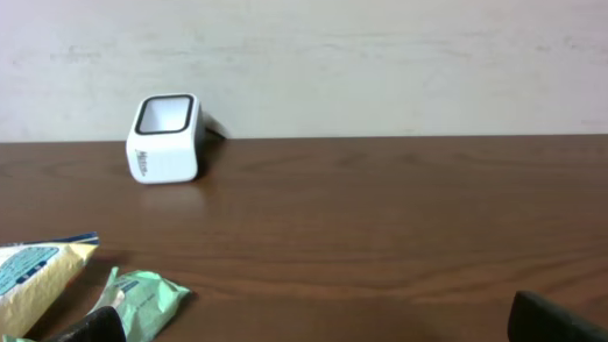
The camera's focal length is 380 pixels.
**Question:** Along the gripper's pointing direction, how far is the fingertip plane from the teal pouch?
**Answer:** 157 millimeters forward.

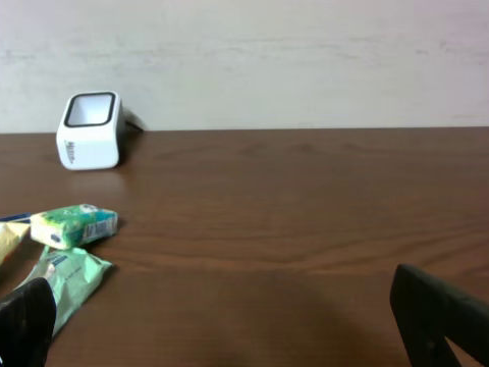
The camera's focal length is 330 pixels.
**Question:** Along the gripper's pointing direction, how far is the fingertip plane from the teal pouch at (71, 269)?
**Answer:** 157 millimeters forward.

